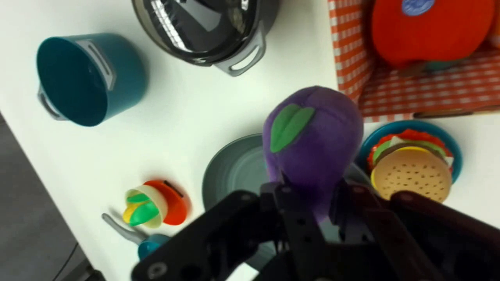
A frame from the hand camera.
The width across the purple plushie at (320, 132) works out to 4.5 cm.
